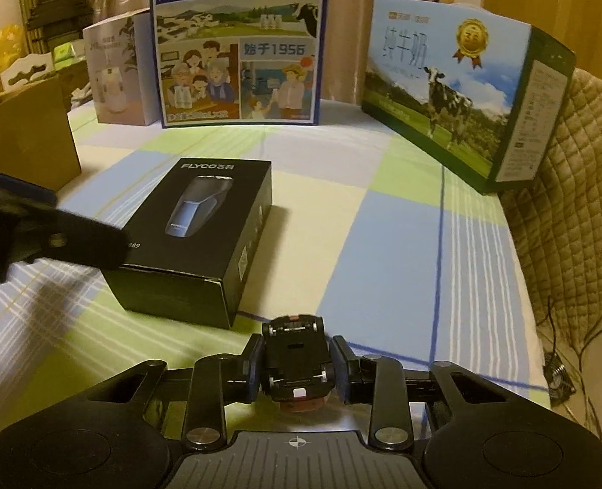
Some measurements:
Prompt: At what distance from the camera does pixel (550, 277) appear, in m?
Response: 0.490m

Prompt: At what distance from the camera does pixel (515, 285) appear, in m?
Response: 0.216m

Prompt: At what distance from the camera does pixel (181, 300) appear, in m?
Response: 0.166m

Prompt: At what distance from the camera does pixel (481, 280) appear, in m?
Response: 0.219m

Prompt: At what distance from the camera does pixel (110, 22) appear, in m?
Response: 0.319m

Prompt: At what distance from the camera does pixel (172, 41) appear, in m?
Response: 0.331m

